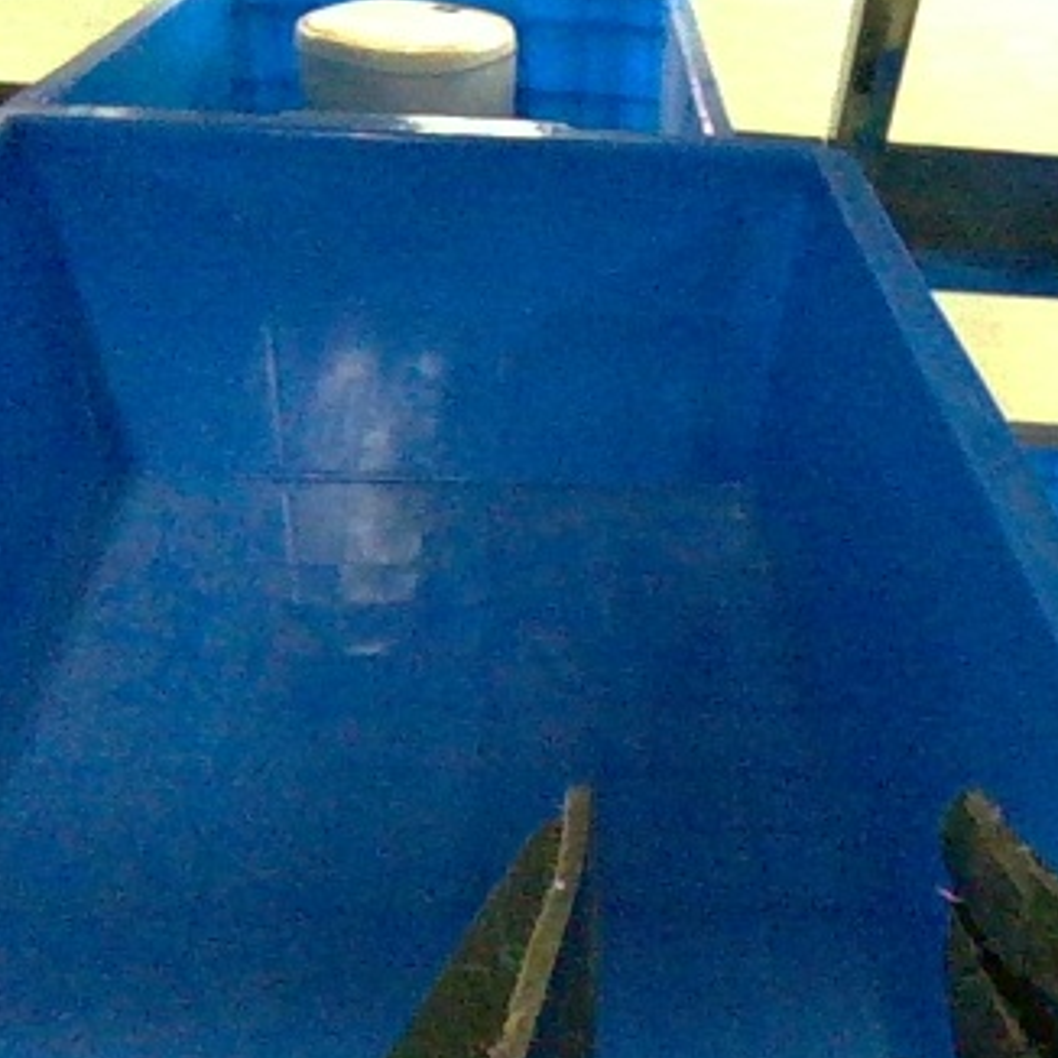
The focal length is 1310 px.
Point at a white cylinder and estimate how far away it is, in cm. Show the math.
Location: (378, 53)
Endpoints: (299, 52), (513, 61)
Size in pixels = √((513 − 299)² + (61 − 52)²) = 214 px
Physical size ≈ 13.7 cm
Distance from the camera = focal length × physical size ÷ size in pixels = 1310 × 13.7 ÷ 214 = 83.9 cm
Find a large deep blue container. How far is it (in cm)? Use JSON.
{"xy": [111, 621], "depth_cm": 54.1}
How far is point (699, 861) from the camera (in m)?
0.463
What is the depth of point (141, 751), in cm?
48.6
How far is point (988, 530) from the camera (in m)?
0.344
